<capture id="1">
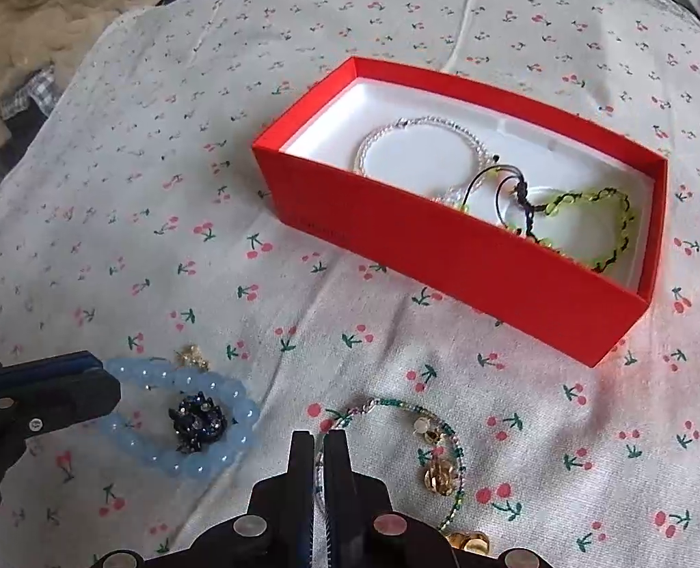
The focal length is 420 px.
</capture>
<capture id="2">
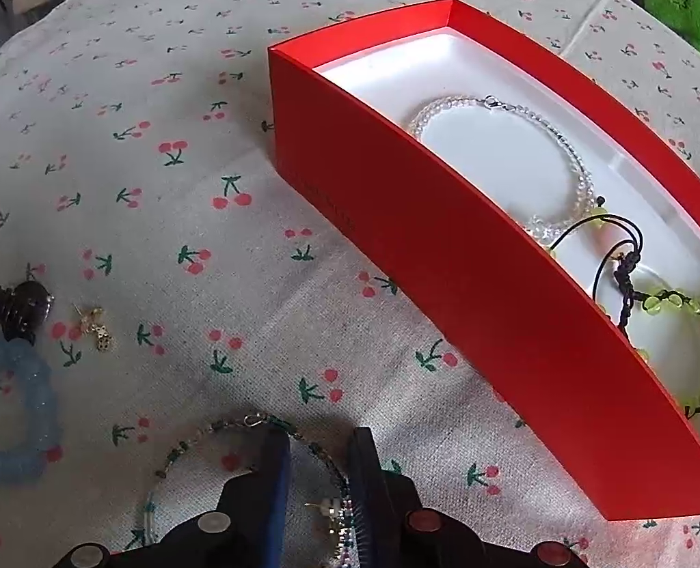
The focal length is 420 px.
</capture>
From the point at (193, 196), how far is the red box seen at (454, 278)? Roughly 97 mm.
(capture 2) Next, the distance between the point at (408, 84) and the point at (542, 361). Roughly 103 mm.
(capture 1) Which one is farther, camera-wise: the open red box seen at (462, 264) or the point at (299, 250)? The point at (299, 250).
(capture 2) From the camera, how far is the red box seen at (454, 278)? Roughly 109 mm.
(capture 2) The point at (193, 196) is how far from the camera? Roughly 145 mm.
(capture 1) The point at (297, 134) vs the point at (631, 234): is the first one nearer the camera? No.
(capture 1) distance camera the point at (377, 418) Roughly 162 mm.
